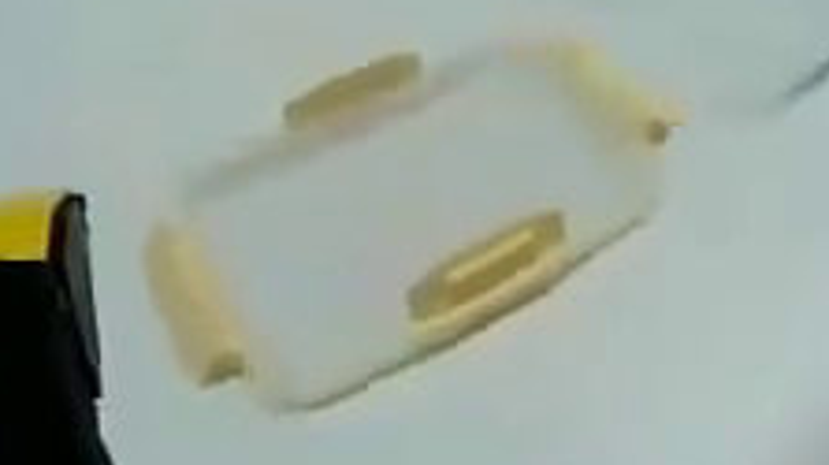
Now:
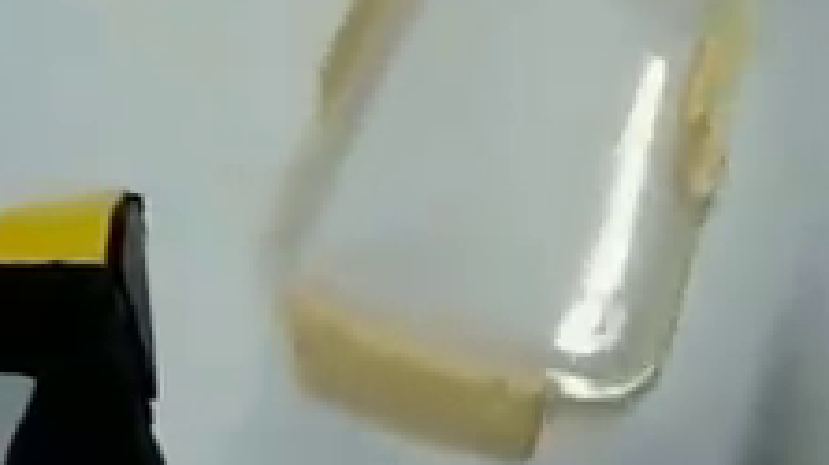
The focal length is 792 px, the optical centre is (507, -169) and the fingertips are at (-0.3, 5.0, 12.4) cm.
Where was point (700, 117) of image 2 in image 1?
[458, 283]
